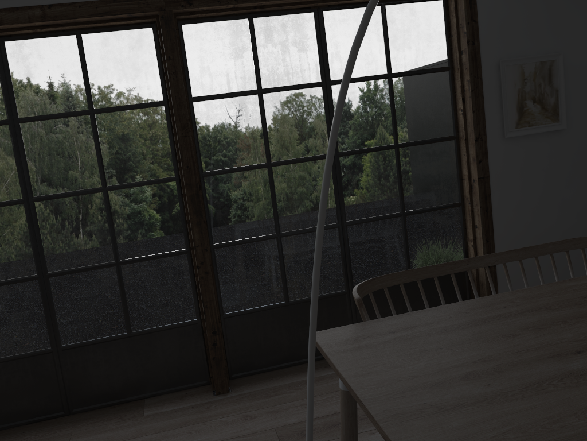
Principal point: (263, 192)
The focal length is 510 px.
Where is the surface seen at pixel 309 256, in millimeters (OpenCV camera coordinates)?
(279, 388, 3124)

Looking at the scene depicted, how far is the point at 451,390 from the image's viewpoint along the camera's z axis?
1325 mm

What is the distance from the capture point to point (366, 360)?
155cm

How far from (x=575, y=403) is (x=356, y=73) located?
7.34ft

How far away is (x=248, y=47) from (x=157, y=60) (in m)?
0.52

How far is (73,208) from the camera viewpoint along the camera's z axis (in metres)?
2.83

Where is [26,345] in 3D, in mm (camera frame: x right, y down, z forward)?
(-1341, 860, 2857)

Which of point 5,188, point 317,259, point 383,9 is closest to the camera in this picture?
point 317,259

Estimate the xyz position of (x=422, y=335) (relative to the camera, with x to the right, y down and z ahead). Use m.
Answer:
(0.52, 0.47, 1.67)

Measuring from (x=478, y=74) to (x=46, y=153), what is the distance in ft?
8.35

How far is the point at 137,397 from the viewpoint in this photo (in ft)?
9.85

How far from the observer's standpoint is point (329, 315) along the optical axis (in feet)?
10.5

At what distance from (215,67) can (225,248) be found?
1055 mm

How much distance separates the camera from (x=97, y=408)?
2.97m

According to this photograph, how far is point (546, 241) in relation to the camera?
326 cm

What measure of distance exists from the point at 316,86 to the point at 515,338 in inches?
73.9

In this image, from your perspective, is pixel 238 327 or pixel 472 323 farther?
pixel 238 327

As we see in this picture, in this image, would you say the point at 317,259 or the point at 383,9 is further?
the point at 383,9

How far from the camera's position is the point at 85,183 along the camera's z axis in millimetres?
2832

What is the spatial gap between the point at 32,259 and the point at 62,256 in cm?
16

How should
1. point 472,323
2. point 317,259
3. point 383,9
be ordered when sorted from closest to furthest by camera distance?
point 317,259
point 472,323
point 383,9

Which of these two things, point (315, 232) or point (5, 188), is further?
point (315, 232)

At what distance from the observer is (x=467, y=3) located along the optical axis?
3.00 m
